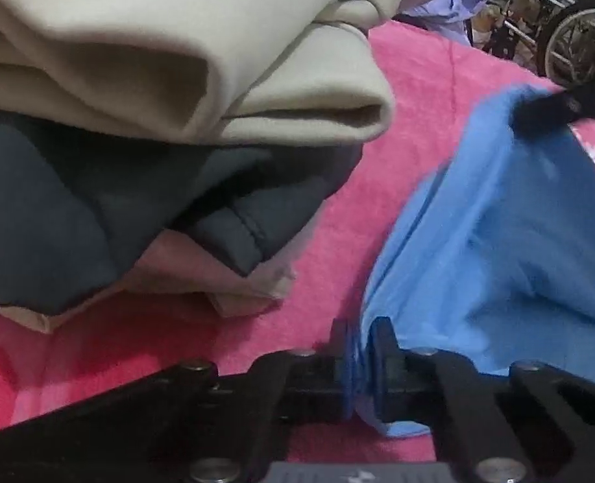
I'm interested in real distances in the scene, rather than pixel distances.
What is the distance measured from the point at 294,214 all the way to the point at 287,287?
0.277ft

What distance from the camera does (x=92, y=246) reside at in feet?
0.485

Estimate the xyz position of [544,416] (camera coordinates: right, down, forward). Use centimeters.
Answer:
(4.1, 3.1, 7.1)

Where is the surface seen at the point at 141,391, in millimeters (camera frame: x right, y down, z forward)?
(-30, 28, 85)

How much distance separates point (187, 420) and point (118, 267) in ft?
0.281

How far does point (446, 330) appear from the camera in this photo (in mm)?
203

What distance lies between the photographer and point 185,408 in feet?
0.268

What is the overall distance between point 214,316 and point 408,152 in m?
0.156

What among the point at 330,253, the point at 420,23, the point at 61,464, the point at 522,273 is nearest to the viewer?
the point at 61,464

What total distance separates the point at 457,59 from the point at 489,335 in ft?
0.943

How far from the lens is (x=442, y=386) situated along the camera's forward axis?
0.087 meters

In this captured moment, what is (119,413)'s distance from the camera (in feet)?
0.251

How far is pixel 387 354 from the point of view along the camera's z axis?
113 millimetres

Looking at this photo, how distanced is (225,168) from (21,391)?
0.153 meters

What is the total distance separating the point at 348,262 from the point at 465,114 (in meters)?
0.163

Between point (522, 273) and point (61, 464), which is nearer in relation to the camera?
point (61, 464)

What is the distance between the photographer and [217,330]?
0.226 metres

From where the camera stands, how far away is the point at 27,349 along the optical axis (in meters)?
0.210

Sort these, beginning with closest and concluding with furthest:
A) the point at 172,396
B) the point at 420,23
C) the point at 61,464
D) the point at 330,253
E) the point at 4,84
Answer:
1. the point at 61,464
2. the point at 172,396
3. the point at 4,84
4. the point at 330,253
5. the point at 420,23

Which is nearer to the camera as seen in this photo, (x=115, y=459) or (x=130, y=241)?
(x=115, y=459)

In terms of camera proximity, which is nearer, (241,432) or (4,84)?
(241,432)

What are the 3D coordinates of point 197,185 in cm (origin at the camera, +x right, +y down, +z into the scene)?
(-3.1, -1.7, 14.6)

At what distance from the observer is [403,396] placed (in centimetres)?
9.7
